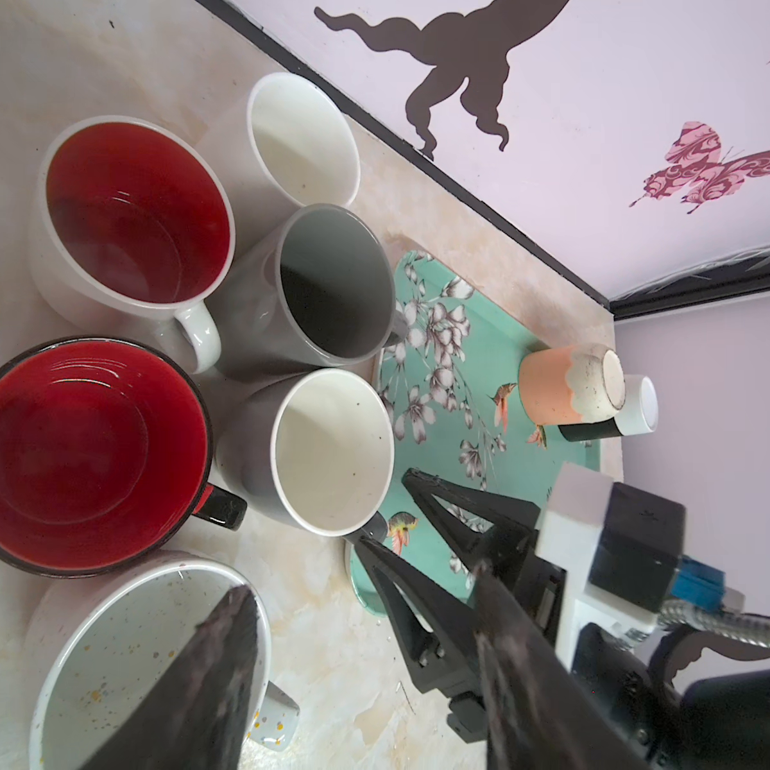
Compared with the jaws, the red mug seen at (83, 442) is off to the left.
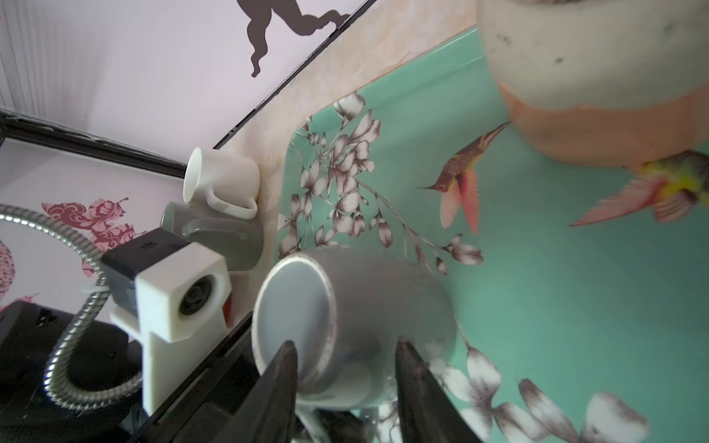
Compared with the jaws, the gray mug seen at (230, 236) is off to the left.
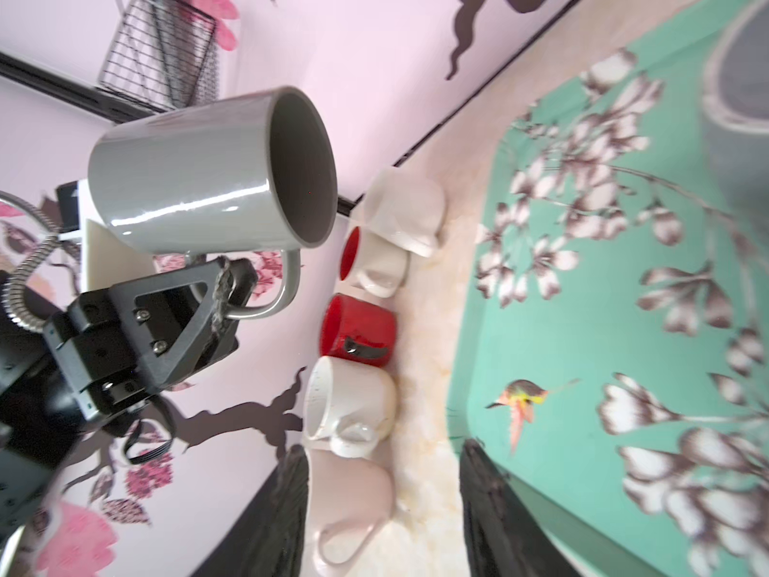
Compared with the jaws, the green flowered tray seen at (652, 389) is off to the right.
